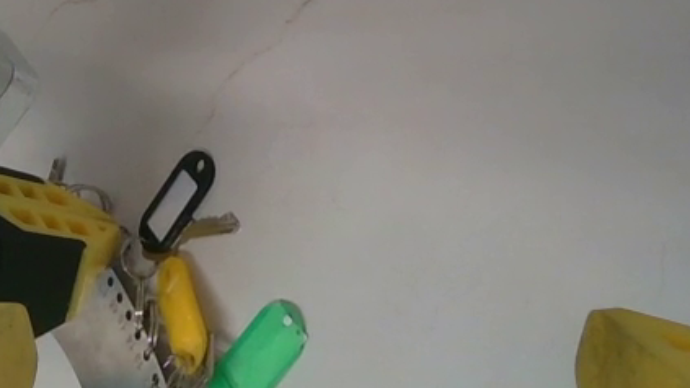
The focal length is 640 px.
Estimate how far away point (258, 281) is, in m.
0.237
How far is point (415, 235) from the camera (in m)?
0.204
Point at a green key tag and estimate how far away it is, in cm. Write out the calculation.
Location: (258, 361)
Endpoints: (234, 344), (279, 382)
Apparent size = √((279 − 234)² + (382 − 344)²) = 59 px
Real size ≈ 2.2 cm
Depth = focal length × real size ÷ apparent size = 640 × 2.2 ÷ 59 = 23.9 cm
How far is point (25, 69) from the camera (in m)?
0.188
